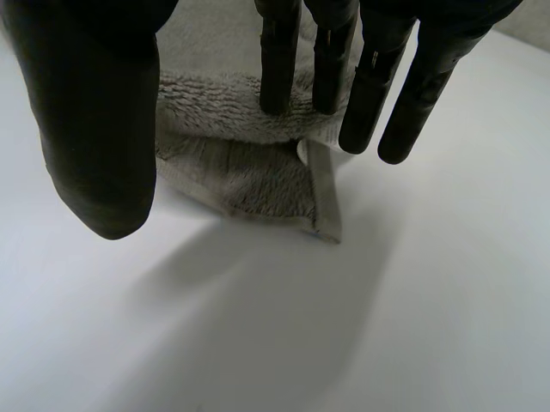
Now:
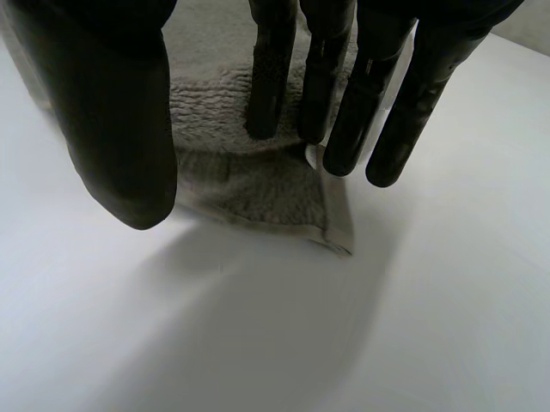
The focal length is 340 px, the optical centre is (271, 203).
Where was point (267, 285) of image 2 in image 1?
[263, 271]
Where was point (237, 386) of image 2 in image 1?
[238, 360]
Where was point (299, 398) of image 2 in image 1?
[292, 369]
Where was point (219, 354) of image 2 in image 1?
[221, 333]
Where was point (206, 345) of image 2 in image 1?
[210, 325]
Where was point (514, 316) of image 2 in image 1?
[487, 296]
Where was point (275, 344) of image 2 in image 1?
[271, 323]
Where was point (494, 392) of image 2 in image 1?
[465, 362]
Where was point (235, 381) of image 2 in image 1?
[236, 355]
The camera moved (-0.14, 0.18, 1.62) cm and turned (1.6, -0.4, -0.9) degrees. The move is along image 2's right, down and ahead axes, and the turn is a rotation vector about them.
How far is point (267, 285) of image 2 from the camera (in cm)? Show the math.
Match in image 1: (263, 271)
Lens distortion: small
Without the rotation = (263, 271) rotated by (-1.6, 0.4, 0.9) degrees = (264, 281)
Parallax in y = 281 − 285 = -4 px, too small to triangulate
Depth ≈ 15.5 cm
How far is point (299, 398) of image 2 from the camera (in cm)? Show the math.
Match in image 1: (292, 369)
Lens distortion: small
Without the rotation = (292, 369) rotated by (-1.6, 0.4, 0.9) degrees = (292, 381)
Parallax in y = 381 − 398 = -17 px
Pixels from centre = 381 − 203 = 178 px
Depth = (focal length × move down − pixels from centre × move ahead) ÷ parallax = (340 × 0.18 − 178 × 1.62) ÷ (-17) = (61.2 − 288.36) ÷ (-17) = -227.16 ÷ (-17) = 13.4 cm
